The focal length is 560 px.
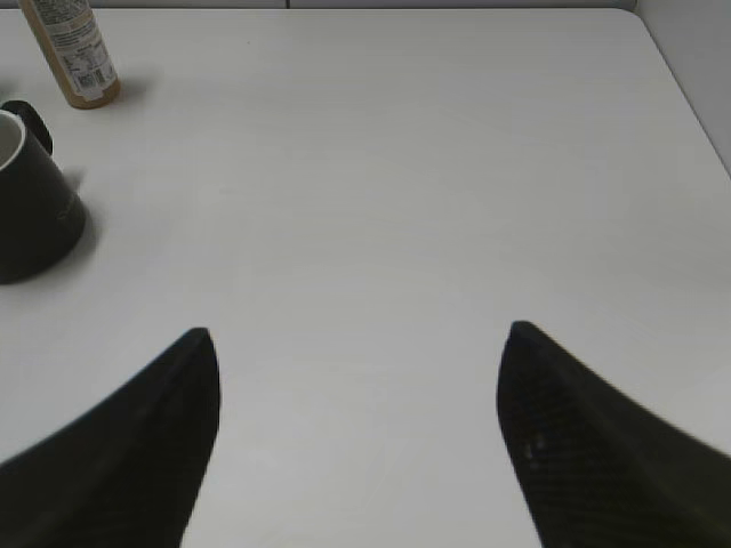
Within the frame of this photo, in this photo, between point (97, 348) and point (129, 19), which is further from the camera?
point (129, 19)

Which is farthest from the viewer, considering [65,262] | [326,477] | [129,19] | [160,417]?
[129,19]

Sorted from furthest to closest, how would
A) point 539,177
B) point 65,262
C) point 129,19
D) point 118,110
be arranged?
1. point 129,19
2. point 118,110
3. point 539,177
4. point 65,262

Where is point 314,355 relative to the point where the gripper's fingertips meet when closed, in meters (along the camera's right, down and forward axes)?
(-0.033, 0.040, 0.238)

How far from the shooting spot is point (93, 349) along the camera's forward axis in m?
0.36

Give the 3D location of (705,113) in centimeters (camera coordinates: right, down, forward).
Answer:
(29.3, -12.1, 49.1)

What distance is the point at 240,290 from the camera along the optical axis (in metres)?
0.39

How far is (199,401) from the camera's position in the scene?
0.349 ft

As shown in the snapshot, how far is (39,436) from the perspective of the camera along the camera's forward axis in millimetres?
329

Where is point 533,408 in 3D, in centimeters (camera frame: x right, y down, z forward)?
(3.0, 2.8, 10.2)

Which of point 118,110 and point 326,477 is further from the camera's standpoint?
point 118,110

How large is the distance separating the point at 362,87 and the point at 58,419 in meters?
0.37

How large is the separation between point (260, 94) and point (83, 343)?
0.913 feet

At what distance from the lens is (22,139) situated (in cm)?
35.8

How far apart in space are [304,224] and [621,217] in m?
0.24

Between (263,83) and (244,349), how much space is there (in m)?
0.29

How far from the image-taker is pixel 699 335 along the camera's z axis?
0.36 meters

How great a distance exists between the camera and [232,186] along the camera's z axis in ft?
1.49

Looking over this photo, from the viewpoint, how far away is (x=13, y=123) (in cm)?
37.3

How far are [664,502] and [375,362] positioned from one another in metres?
0.30

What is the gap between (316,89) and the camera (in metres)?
0.54

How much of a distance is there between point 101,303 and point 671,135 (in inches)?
18.60

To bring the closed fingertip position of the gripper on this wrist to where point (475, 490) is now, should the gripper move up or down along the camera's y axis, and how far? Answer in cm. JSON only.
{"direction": "down", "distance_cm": 10.4}

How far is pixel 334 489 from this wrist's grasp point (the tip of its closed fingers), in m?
0.21

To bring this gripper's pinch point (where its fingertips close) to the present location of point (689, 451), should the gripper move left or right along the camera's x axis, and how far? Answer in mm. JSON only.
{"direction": "right", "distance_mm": 43}

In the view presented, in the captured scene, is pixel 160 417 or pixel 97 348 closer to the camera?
pixel 160 417

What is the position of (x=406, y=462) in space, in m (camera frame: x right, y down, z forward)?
(0.021, 0.118, 0.316)
